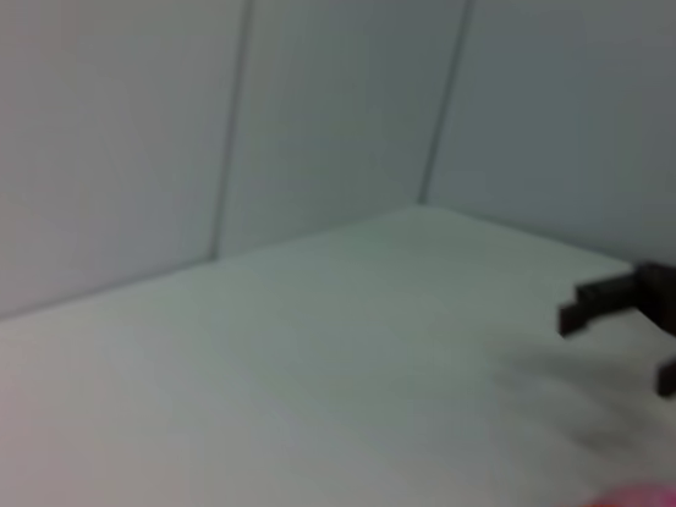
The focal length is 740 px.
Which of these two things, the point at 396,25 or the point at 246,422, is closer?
the point at 246,422

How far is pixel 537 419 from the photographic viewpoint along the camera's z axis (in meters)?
0.462

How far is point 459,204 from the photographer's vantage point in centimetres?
90.4

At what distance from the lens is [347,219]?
30.92 inches

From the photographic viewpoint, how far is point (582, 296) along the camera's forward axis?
1.490 feet

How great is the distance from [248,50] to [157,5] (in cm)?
10.0

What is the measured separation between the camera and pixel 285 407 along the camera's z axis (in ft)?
1.399

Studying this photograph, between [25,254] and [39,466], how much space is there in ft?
0.553

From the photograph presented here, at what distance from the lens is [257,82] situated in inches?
23.29

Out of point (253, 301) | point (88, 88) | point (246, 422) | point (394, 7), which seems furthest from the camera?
point (394, 7)

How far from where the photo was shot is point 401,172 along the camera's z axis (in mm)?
850

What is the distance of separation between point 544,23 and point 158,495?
0.672 m

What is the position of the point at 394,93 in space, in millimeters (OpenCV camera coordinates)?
(58, -166, 775)

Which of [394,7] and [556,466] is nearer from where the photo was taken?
[556,466]

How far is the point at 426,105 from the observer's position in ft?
2.764

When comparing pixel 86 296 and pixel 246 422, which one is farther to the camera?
pixel 86 296

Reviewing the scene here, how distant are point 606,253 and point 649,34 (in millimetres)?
232

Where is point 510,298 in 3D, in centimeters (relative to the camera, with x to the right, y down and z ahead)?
(15.0, 4.0, 65.6)

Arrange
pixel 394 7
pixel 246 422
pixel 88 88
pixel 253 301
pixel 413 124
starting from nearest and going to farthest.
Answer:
pixel 246 422, pixel 88 88, pixel 253 301, pixel 394 7, pixel 413 124

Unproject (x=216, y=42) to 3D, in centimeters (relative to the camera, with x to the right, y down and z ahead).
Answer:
(-8.8, -15.3, 54.0)

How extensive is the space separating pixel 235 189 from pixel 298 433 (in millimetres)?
267

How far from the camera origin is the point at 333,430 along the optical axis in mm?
411

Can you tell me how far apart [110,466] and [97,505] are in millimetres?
28
